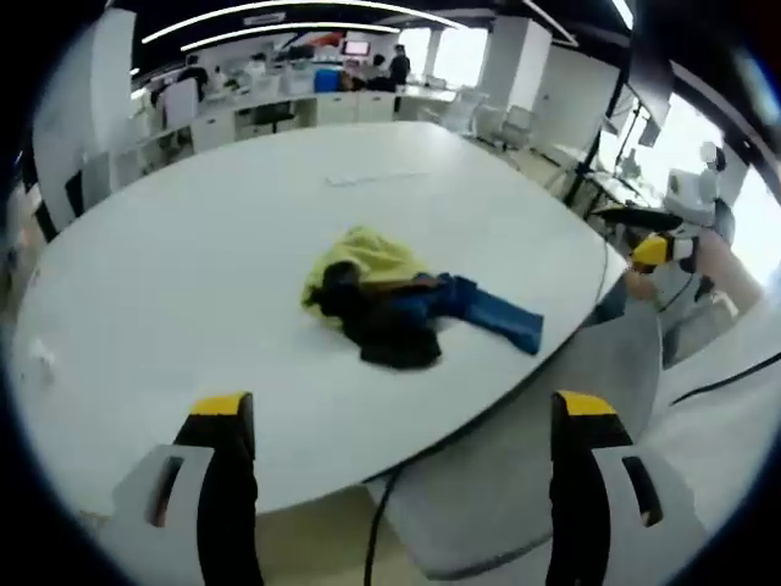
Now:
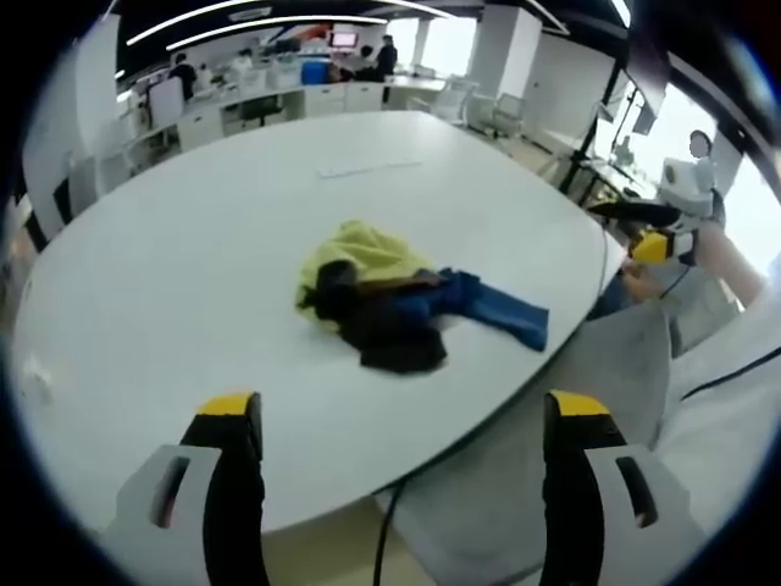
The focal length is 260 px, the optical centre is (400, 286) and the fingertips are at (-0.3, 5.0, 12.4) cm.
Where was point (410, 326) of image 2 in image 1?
[408, 326]
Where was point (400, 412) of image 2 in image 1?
[395, 405]
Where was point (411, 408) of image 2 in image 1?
[406, 402]
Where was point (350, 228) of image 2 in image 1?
[357, 233]
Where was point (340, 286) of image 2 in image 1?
[344, 285]
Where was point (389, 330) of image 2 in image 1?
[388, 329]
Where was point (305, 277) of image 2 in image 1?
[312, 277]
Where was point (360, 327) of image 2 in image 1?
[361, 325]
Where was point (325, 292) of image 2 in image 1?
[329, 291]
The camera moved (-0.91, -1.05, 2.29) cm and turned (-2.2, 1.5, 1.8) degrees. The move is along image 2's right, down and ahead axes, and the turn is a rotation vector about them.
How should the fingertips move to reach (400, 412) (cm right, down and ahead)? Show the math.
Match in image 1: (395, 405)
Lens distortion: small
With the camera's turn undone = (395, 405) rotated by (2.2, -1.5, -1.8) degrees = (392, 393)
Shift in y = 393 - 412 = -19 px
Pixels from centre = 393 - 286 = 107 px
Depth = (focal length * move down - pixels from centre * move ahead) / shift = (260 * (-1.05) - 107 * 2.29) / (-19) = (-273 - 245.03) / (-19) = -518.03 / (-19) = 27.3 cm
Right of the camera ~ 0.0 cm
Down from the camera ~ 14.4 cm
From the fingertips = (right, down, depth) - fingertips = (0.0, 14.4, 27.3) - (-0.3, 5.0, 12.4) = (0.3, 9.4, 14.9) cm
Between the fingers? no
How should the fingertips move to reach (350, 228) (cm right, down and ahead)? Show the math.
Match in image 1: (357, 233)
Lens distortion: small
With the camera's turn undone = (357, 233) rotated by (2.2, -1.5, -1.8) degrees = (348, 224)
Shift in y = 224 - 228 = -4 px, too small to triangulate
Depth ~ 34.9 cm
Right of the camera ~ -6.9 cm
Down from the camera ~ -7.9 cm
From the fingertips = (right, down, depth) - fingertips = (-6.9, -7.9, 34.9) - (-0.3, 5.0, 12.4) = (-6.6, -12.9, 22.5) cm
Between the fingers? no
